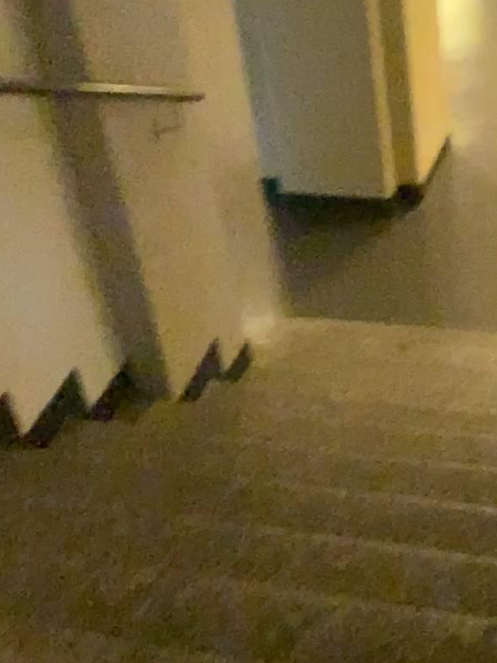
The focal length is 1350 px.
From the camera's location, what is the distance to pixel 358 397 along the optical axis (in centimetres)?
417

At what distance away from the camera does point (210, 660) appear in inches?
89.4

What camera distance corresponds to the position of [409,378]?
439 cm

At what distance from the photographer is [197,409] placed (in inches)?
159

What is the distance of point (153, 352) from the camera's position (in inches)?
163

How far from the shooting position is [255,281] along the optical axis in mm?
4803

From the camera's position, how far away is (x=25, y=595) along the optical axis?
2539mm

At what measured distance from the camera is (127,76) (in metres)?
3.78

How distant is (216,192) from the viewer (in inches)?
172
